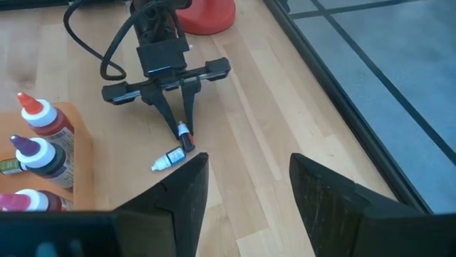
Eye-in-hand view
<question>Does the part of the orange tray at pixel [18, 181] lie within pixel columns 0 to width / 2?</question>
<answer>Yes</answer>
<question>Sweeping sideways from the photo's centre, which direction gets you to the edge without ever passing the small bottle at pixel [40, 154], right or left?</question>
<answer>Right</answer>
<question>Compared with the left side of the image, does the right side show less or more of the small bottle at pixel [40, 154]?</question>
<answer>Less</answer>
